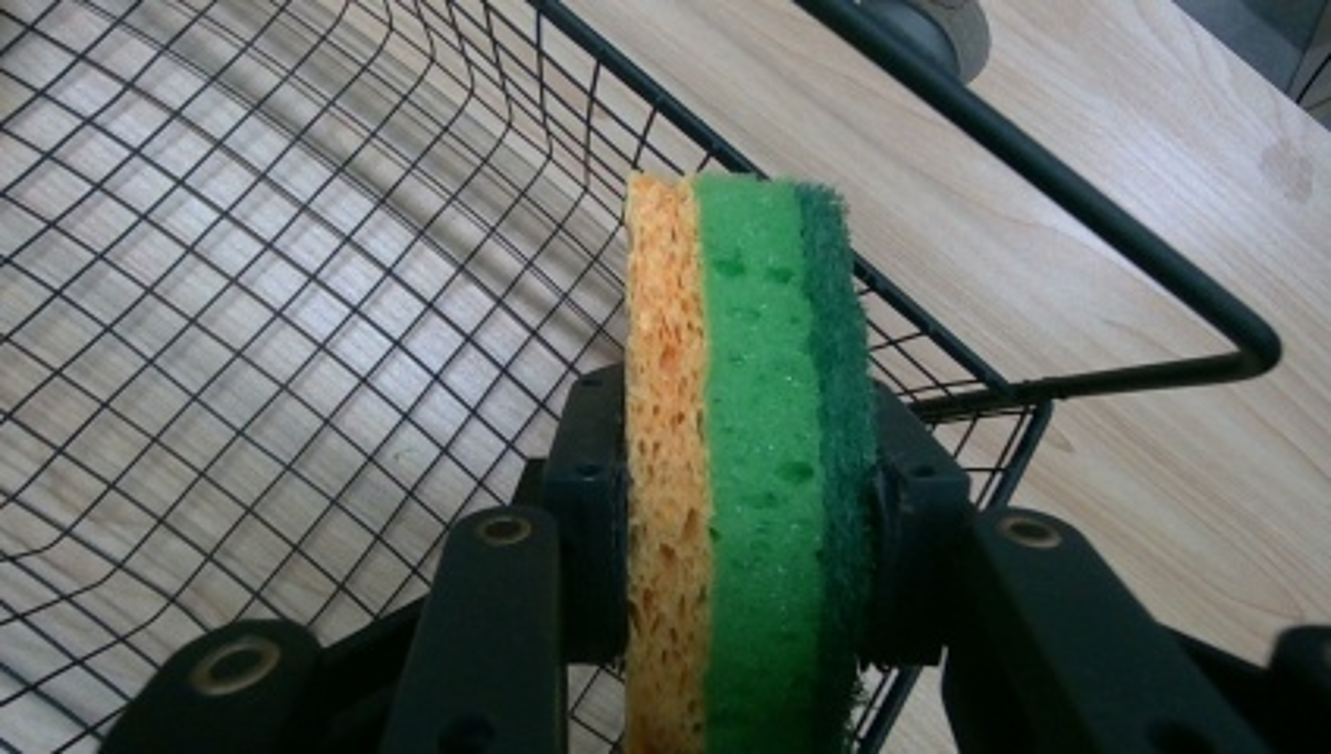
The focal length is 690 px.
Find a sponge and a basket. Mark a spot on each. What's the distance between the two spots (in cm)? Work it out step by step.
Sponge: pixel (751, 397), depth ≈ 7.7 cm
Basket: pixel (312, 180), depth ≈ 17.5 cm
Gap in the image plane ≈ 11.3 cm
Depth gap = 17.5 - 7.7 = 9.8 cm
Straight-line distance = sqrt(gap in the image plane^2 + depth gap^2) = sqrt(11.3^2 + 9.8^2) = 15.0 cm
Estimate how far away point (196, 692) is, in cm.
5.3
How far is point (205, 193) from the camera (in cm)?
16.9
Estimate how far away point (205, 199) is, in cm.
16.7
